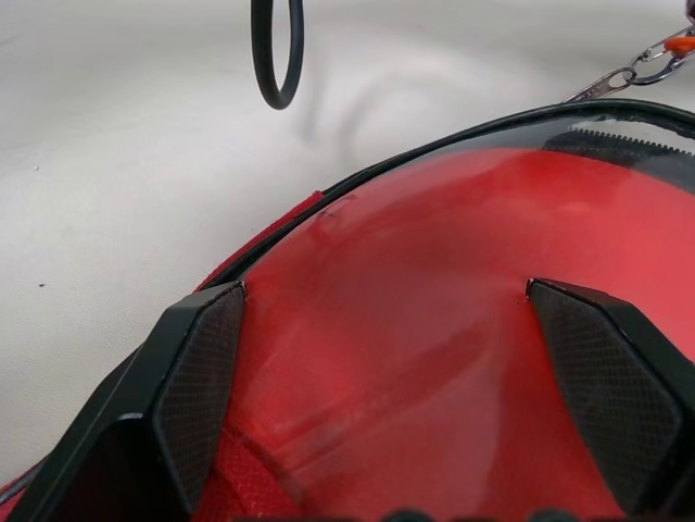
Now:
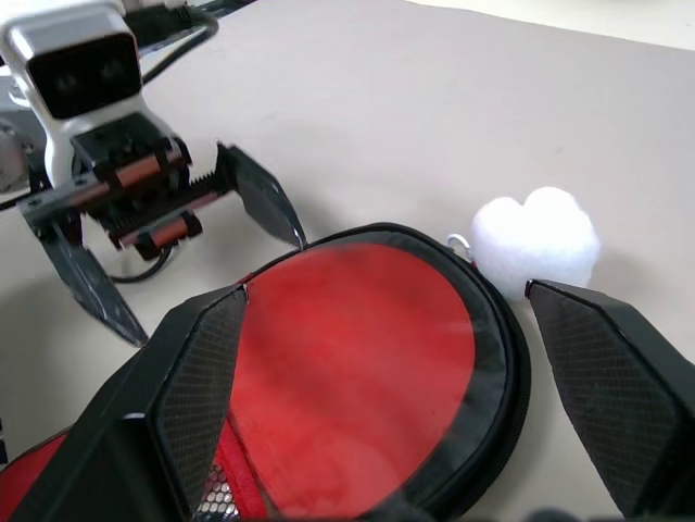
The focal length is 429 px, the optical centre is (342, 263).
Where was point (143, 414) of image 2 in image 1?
on the gripper
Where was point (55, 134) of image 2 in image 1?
out of view
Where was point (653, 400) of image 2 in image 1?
on the gripper
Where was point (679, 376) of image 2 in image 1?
on the gripper
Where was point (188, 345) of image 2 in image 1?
on the gripper
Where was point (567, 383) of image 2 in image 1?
on the gripper
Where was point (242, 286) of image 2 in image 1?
on the gripper
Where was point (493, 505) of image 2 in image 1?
out of view
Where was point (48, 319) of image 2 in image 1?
out of view
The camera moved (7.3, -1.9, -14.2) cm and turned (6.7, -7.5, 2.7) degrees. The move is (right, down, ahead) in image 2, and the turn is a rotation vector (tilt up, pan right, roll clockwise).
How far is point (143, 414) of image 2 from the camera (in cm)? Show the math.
In image 1: it moves with the camera, so can't triangulate
Depth: about 5.7 cm
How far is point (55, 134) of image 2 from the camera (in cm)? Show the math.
In image 1: out of view, so can't triangulate
Depth: about 18.5 cm
